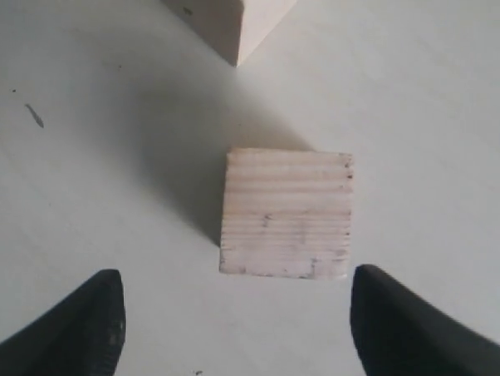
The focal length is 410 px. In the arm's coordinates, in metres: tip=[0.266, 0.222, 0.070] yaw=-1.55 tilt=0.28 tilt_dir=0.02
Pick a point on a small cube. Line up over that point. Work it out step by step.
Small cube: at (288, 207)
Where the gripper would land: (235, 261)
Offset right in the image ≈ 0.020 m
Offset up in the image ≈ 0.022 m
Image right, in the arm's axes = (cos(yaw), sin(yaw)) = (cos(-1.55), sin(-1.55)) = (0.021, -1.000)
Image up, in the arm's axes = (-sin(yaw), cos(yaw)) = (1.000, 0.021)
Move = offset right × image right + offset up × image up = 0.020 × (0.021, -1.000) + 0.022 × (1.000, 0.021) = (0.022, -0.020) m
Target = tip + move = (0.266, 0.222) + (0.022, -0.020) = (0.288, 0.202) m
Length of the move = √(0.022² + (-0.020)²) = 0.030 m
Lined up already (within 0.02 m)? 0.030 ≥ 0.02, so no
